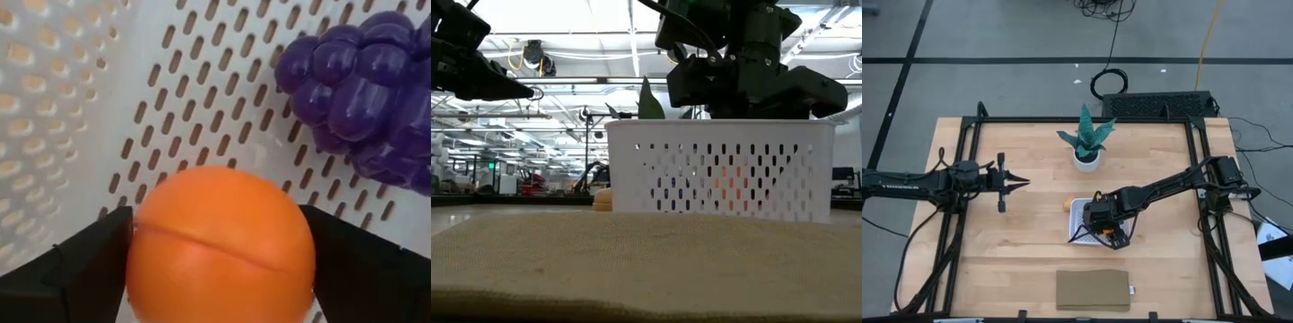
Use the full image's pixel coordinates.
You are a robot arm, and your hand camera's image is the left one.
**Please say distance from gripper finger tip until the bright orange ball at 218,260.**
3.5 centimeters.

